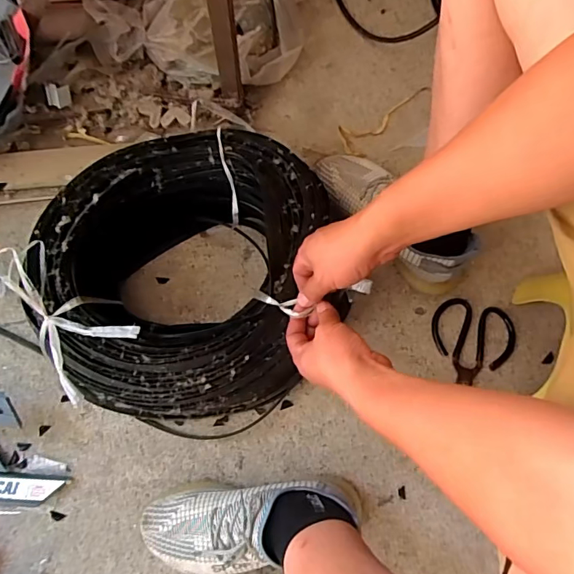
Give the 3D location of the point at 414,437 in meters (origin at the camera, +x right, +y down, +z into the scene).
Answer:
(0.097, 0.115, 0.358)

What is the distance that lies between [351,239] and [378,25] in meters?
0.599

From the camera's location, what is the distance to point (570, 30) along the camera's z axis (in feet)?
1.189

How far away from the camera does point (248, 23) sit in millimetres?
817

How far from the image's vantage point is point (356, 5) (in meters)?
0.889

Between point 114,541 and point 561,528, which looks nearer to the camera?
point 561,528

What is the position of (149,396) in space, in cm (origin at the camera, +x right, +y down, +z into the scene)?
(-17.3, 13.7, 59.2)

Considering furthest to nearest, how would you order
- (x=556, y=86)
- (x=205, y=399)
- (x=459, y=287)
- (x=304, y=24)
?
1. (x=304, y=24)
2. (x=459, y=287)
3. (x=205, y=399)
4. (x=556, y=86)

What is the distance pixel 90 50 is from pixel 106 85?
0.064m

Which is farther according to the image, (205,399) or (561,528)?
(205,399)

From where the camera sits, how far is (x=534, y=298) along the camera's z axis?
67.9 centimetres

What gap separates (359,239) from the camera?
0.465m

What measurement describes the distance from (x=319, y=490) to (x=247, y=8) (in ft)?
2.562

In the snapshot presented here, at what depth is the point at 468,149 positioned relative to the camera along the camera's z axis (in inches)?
14.80

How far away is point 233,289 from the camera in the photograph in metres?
0.739

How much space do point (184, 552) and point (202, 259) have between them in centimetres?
41.0

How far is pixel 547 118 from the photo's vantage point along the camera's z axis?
0.330 meters

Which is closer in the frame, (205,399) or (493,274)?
(205,399)

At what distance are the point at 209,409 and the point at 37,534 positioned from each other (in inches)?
11.60

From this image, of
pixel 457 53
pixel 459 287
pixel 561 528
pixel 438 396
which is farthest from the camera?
pixel 459 287

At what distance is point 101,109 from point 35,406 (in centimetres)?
49.2

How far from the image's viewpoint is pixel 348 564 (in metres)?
0.411

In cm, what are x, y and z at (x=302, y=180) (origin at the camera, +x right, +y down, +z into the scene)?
(2.1, -14.1, 62.7)
